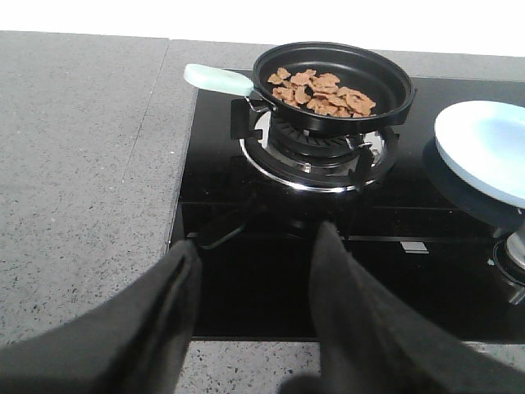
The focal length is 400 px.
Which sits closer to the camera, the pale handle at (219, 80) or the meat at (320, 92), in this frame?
the pale handle

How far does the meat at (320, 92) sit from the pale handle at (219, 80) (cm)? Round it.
13 cm

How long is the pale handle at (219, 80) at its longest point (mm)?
61 mm

